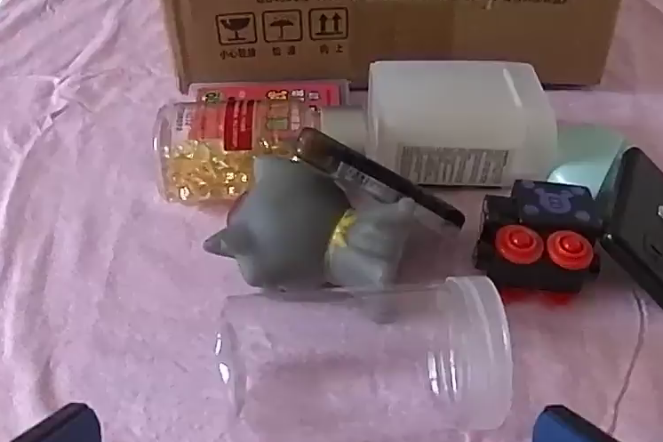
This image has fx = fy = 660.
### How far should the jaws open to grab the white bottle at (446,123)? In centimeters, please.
8.8

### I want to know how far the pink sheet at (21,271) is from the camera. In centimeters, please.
27.8

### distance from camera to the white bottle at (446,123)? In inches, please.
11.2

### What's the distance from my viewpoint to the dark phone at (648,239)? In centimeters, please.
25.7

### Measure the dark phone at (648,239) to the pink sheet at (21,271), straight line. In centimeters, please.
27.5

